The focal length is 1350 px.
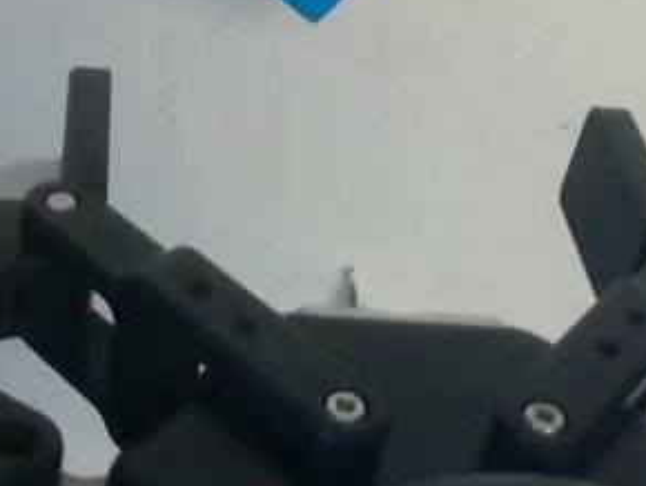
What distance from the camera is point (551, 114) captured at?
0.523 metres

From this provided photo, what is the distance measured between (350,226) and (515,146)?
70 mm

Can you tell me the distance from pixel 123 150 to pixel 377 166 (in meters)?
0.098

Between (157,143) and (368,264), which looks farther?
(368,264)

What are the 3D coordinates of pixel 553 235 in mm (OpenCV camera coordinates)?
(92, -3, 561)

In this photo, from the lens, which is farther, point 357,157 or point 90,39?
point 357,157

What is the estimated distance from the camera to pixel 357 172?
1.742 feet

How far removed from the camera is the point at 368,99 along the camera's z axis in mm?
510

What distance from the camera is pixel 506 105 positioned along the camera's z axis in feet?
1.703

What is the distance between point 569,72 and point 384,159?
0.242 feet

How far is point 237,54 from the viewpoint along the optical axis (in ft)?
1.613

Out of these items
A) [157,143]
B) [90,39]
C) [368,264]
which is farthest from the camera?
[368,264]

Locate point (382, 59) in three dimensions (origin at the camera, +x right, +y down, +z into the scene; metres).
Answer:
(0.021, -0.066, 0.500)

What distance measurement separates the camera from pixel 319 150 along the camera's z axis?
0.522 m

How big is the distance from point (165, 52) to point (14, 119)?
0.208 feet

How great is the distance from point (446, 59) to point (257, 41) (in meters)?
0.069

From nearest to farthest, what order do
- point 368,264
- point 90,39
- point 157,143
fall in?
point 90,39
point 157,143
point 368,264

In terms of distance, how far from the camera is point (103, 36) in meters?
0.481

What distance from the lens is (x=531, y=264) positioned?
0.570 metres

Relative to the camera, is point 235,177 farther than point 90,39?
Yes

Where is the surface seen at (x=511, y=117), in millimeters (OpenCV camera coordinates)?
(70, -47, 522)

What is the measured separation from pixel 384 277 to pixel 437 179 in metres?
0.052

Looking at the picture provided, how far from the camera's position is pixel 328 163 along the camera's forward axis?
52.6 cm
